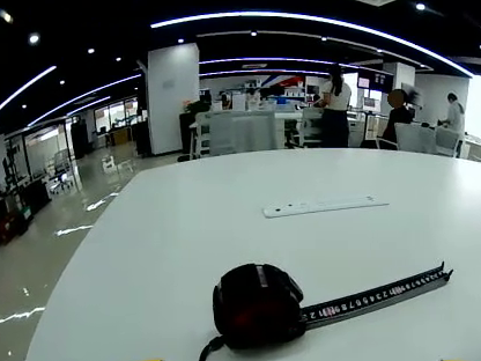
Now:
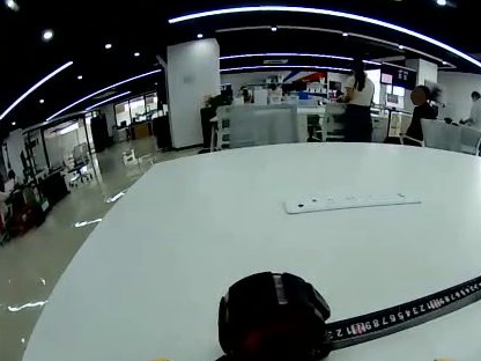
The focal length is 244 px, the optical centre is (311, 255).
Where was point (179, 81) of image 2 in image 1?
[159, 86]
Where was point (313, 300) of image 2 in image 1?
[289, 284]
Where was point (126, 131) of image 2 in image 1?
[106, 137]
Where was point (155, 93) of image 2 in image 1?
[135, 98]
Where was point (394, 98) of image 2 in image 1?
[371, 102]
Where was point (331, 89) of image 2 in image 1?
[309, 93]
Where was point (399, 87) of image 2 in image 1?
[376, 90]
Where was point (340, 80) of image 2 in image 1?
[318, 84]
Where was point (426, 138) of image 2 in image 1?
[401, 142]
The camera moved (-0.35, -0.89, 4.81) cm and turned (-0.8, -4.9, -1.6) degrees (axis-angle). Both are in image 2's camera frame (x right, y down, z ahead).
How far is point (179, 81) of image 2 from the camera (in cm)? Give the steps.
Match in image 1: (159, 86)
Lens distortion: too large to triangulate
Depth ≈ 362.4 cm
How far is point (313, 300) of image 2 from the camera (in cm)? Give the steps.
Match in image 1: (289, 284)
Lens distortion: small
With the camera's turn undone = (289, 284) rotated by (0.8, 4.9, 1.6) degrees = (309, 280)
Shift in y = 280 - 300 = -20 px
Pixels from centre = 280 - 255 = 25 px
Depth = (focal length × move down - pixels from centre × move ahead) / shift = (244 × (-0.89) - 25 × 4.81) / (-20) = (-217.16 - 120.25) / (-20) = -337.41 / (-20) = 16.9 cm
